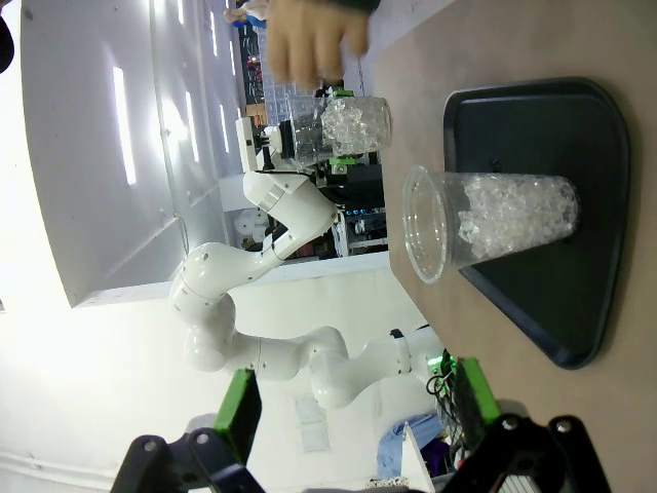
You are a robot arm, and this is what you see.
### Which is closer to where the photo was taken from, the spot at pixel (x=461, y=107) or the spot at pixel (x=167, y=352)?
The spot at pixel (x=461, y=107), I think.

### Which is closer to where the photo was taken from, the spot at pixel (x=301, y=381) or the spot at pixel (x=501, y=373)?
The spot at pixel (x=501, y=373), I think.

### Which is closer to where the photo was taken from, the spot at pixel (x=86, y=181) or the spot at pixel (x=99, y=348)?
The spot at pixel (x=99, y=348), I think.

### Camera-to-spot at pixel (x=139, y=62) range (feet)?
About 9.9ft.

### How far would I have to move to get from the spot at pixel (x=301, y=381) to the spot at pixel (x=86, y=181) in a straight line (feet)?
About 7.0ft.

### what's the real distance the spot at pixel (x=461, y=107) to the spot at pixel (x=501, y=373)
Use feet.
I'd say 1.2ft.

### The spot at pixel (x=167, y=352) to the spot at pixel (x=99, y=348), how far (feet)?
The distance is about 1.7ft.

